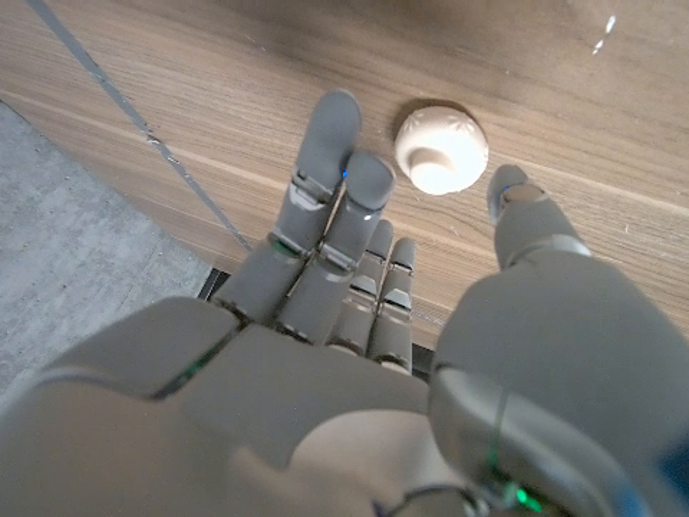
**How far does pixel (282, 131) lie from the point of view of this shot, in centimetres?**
roughly 23.4 cm

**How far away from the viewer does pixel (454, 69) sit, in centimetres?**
roughly 14.3 cm

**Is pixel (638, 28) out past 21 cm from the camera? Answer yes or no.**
no

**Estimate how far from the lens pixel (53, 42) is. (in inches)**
roughly 9.9 in

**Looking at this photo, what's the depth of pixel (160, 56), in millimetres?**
roughly 218 mm

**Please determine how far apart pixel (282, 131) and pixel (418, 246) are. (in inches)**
roughly 6.0 in

